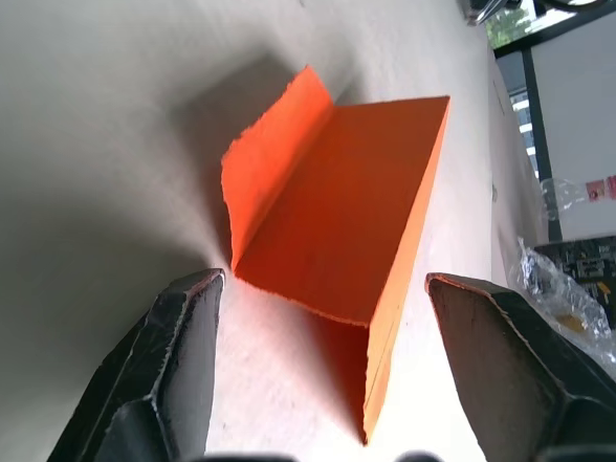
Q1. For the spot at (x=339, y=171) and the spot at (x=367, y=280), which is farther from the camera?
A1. The spot at (x=339, y=171).

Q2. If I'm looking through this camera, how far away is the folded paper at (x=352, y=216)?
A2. Around 11.9 centimeters.

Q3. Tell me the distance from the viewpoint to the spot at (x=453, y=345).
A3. Around 9.6 centimeters.

